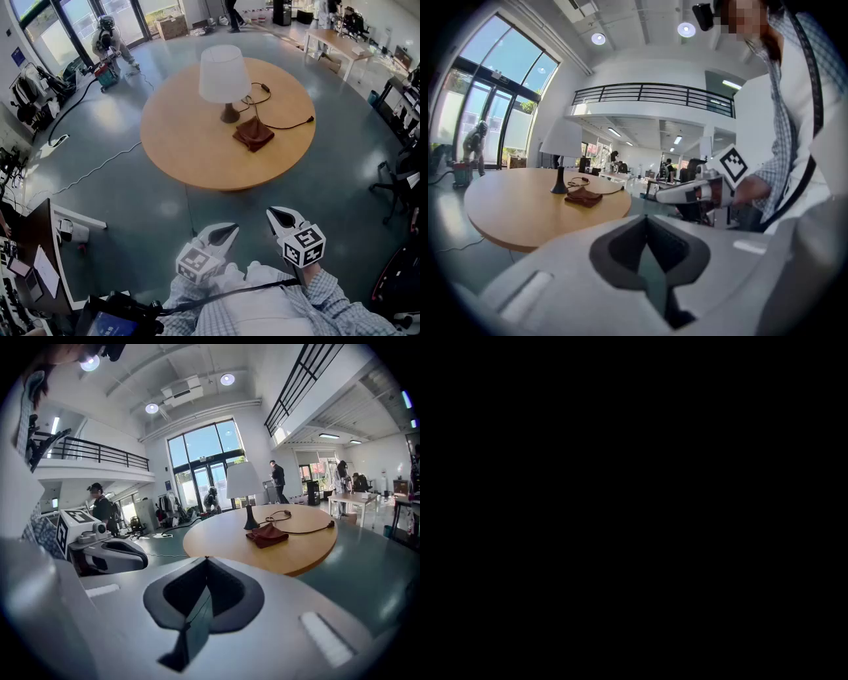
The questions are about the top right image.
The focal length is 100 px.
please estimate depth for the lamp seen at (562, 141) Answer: 0.34 metres
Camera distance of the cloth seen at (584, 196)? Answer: 0.38 metres
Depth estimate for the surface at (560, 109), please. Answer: 2.79 metres
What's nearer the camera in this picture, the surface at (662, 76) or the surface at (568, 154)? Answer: the surface at (568, 154)
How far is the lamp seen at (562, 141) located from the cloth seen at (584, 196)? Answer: 0.25 metres
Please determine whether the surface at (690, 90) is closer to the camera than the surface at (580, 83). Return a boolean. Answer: true
